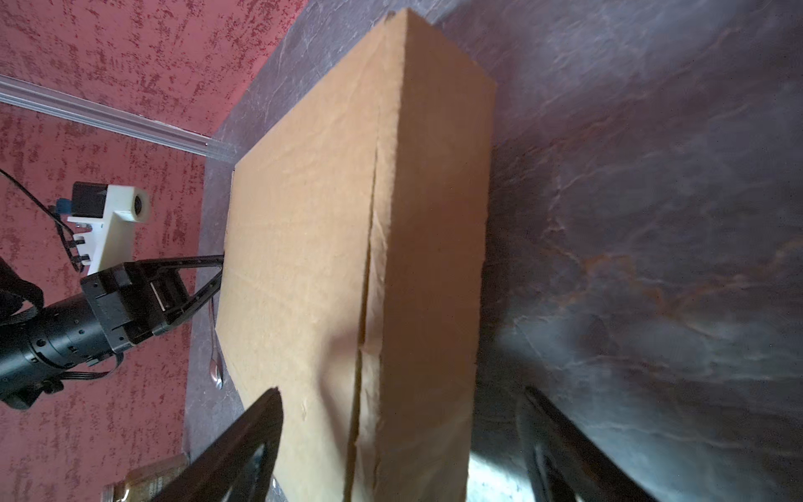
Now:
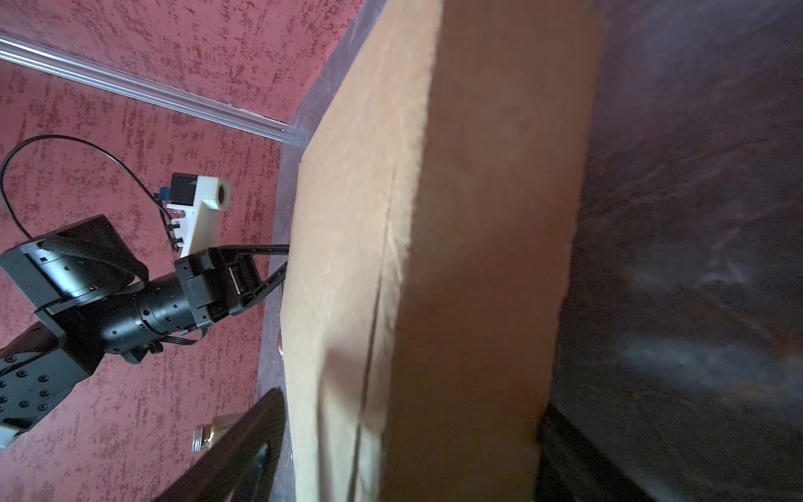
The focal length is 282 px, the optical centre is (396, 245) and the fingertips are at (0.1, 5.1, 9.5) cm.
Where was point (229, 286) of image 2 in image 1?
[151, 303]
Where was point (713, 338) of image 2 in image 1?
[552, 269]
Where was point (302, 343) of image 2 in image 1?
[266, 337]
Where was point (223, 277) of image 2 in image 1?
[143, 293]
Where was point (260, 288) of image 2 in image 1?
[189, 302]
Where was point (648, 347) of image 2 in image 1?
[520, 285]
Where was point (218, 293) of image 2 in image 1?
[138, 311]
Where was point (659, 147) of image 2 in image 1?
[515, 145]
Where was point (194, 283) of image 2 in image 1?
[107, 302]
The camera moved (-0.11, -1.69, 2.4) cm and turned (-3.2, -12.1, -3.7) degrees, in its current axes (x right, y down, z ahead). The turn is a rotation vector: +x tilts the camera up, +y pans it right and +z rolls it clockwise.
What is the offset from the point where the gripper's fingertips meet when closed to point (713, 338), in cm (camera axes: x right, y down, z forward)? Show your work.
In image 1: (552, 269)
Lens distortion: small
Without the rotation = (552, 269) rotated by (3.2, 12.1, 3.7) degrees = (639, 269)
Parallax in x = 639 - 713 = -74 px
Pixels from centre = 639 - 396 = 243 px
Depth = (focal length * move right - pixels from centre * move ahead) / parallax = (282 * (-0.11) - 243 * 2.4) / (-74) = (-31.02 - 583.2) / (-74) = -614.22 / (-74) = 8.3 cm
Right of the camera ~ 9.4 cm
Down from the camera ~ 2.6 cm
Offset = (right, down, depth) - fingertips = (9.4, 2.6, 8.3) - (0.1, 5.1, 9.5) = (9.3, -2.5, -1.2) cm
Would the fingertips close on that exact spot? no
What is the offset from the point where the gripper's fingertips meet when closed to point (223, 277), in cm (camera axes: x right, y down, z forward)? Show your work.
In image 1: (143, 293)
Lens distortion: small
Without the rotation = (143, 293) rotated by (3.2, 12.1, 3.7) degrees = (234, 259)
Parallax in y = 259 - 277 = -18 px
Pixels from centre = 259 - 245 = 14 px
Depth = (focal length * move down - pixels from centre * move ahead) / parallax = (282 * (-1.69) - 14 * 2.4) / (-18) = (-476.58 - 33.6) / (-18) = -510.18 / (-18) = 28.3 cm
Right of the camera ~ -17.4 cm
Down from the camera ~ 3.0 cm
Offset = (right, down, depth) - fingertips = (-17.4, 3.0, 28.3) - (0.1, 5.1, 9.5) = (-17.5, -2.1, 18.8) cm
Would the fingertips close on that exact spot? no
